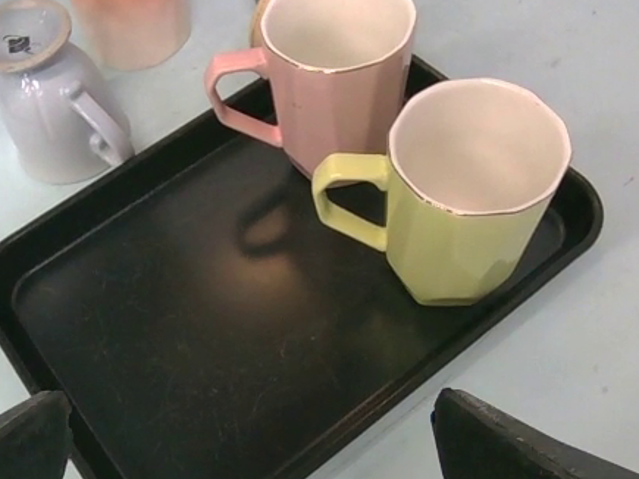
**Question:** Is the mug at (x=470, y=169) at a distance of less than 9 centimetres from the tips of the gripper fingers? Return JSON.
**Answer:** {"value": false}

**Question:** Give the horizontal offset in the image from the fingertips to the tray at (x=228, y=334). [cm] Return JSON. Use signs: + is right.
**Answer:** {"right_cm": -1.5}

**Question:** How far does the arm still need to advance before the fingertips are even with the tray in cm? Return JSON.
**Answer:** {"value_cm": 16.2}

